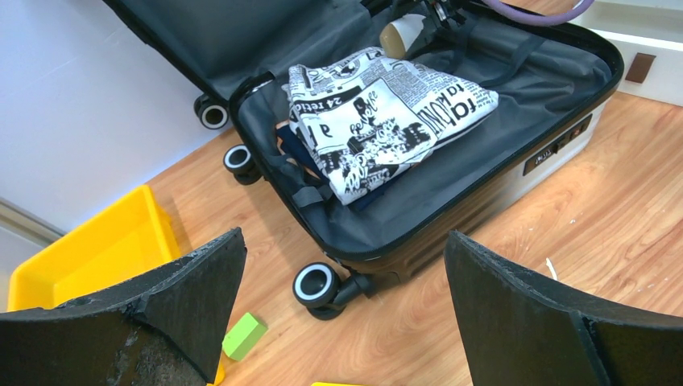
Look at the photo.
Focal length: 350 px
between the tan cap at pixel (399,33) and the green block at pixel (243,334), the one farther from the fingertips is the tan cap.
To come in line with the gripper, the folded newspaper-print cloth at pixel (387,112) has to travel across the image to the left.
the on-screen vertical direction for getting the folded newspaper-print cloth at pixel (387,112) to the green block at pixel (243,334) is down
